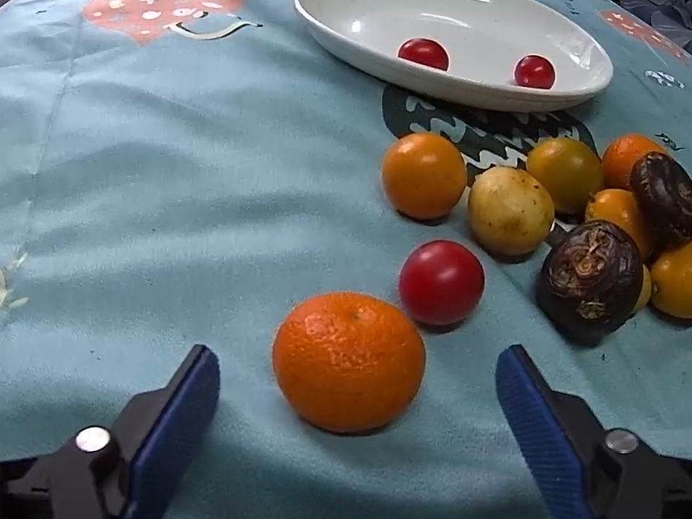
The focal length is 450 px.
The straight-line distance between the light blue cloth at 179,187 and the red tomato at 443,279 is 13 centimeters.
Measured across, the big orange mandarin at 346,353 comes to 4 centimeters.
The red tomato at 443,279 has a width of 3 centimeters.
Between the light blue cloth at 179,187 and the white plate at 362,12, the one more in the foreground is the light blue cloth.
